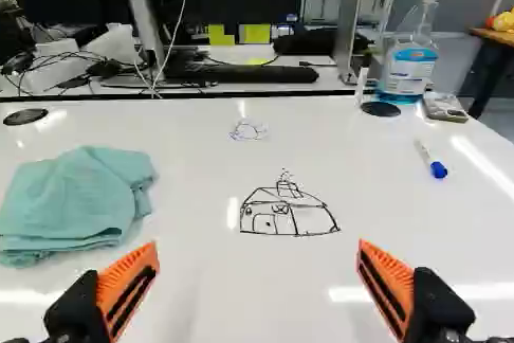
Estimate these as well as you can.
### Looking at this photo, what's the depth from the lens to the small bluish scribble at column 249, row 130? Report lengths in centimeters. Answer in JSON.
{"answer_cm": 52.1}

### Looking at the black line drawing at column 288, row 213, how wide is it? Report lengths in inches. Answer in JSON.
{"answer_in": 4.5}

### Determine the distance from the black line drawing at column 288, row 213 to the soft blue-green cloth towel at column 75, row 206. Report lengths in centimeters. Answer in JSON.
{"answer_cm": 25.6}

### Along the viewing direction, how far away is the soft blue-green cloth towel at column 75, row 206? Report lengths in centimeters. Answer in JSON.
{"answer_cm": 29.0}

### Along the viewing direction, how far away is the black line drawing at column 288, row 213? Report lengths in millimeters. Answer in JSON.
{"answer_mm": 337}

